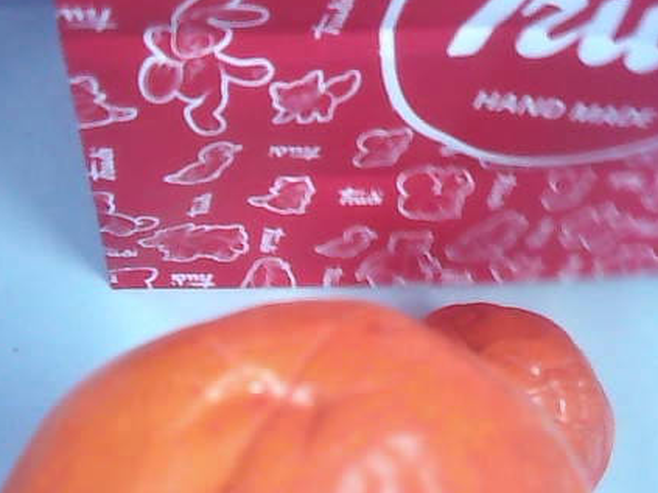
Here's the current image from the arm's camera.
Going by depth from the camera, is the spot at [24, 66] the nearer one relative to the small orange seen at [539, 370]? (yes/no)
no
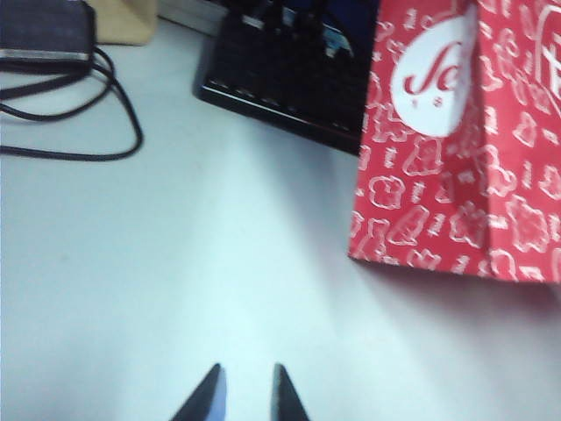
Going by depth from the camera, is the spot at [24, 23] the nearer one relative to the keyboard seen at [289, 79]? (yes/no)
yes
